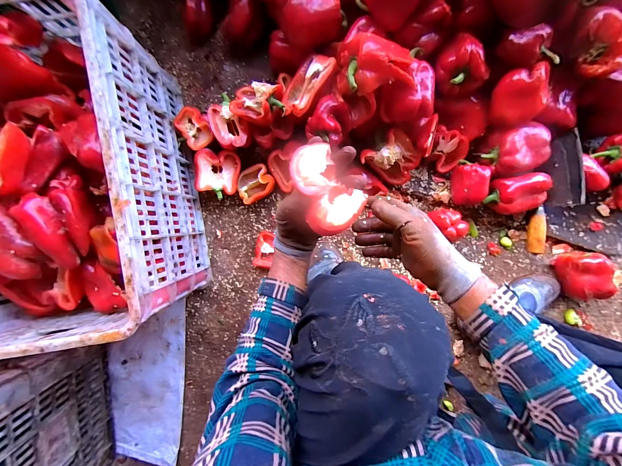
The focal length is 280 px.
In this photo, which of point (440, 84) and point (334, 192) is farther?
point (440, 84)

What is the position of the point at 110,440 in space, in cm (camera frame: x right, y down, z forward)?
(-48.6, 50.3, 67.9)

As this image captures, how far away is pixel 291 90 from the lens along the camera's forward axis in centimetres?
56.0

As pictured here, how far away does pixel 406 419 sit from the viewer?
0.19m

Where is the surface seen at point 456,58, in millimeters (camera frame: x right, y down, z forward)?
(257, -308, 494)

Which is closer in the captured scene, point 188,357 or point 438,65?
point 438,65

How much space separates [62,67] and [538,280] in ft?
3.40

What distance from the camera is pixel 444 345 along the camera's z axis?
0.625ft

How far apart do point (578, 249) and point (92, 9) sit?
39.33 inches

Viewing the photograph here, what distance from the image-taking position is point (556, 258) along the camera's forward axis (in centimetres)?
63.3

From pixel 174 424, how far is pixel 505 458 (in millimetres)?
711

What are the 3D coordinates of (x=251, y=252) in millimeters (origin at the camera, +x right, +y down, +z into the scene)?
(-141, 46, 665)

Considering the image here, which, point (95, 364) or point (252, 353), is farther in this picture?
point (95, 364)

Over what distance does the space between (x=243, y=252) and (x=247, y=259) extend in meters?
0.02

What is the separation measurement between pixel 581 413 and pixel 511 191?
1.392ft

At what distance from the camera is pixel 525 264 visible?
652 millimetres

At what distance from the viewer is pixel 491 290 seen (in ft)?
1.01

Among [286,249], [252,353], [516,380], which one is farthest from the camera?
[286,249]

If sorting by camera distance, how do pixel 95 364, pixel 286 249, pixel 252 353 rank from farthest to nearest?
pixel 95 364 → pixel 286 249 → pixel 252 353

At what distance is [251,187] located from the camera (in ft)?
2.10

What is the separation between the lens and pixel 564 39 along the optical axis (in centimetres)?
49.2

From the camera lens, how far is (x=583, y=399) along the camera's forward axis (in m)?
0.26

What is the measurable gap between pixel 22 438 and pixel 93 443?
0.665 ft
